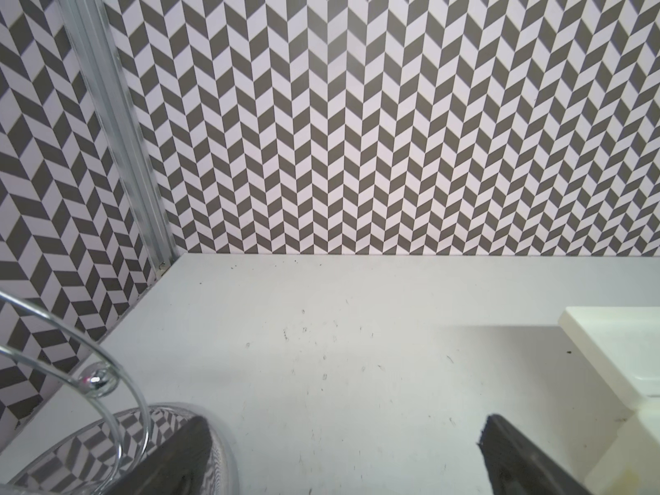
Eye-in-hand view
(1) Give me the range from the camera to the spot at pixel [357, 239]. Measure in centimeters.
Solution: 52.6
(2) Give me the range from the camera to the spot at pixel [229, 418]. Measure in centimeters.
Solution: 25.3
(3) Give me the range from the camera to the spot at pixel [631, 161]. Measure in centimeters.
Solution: 48.1
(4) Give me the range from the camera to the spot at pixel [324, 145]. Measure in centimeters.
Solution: 44.4
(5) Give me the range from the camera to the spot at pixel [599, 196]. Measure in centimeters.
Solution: 50.6
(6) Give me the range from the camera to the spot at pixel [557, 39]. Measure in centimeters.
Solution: 39.9
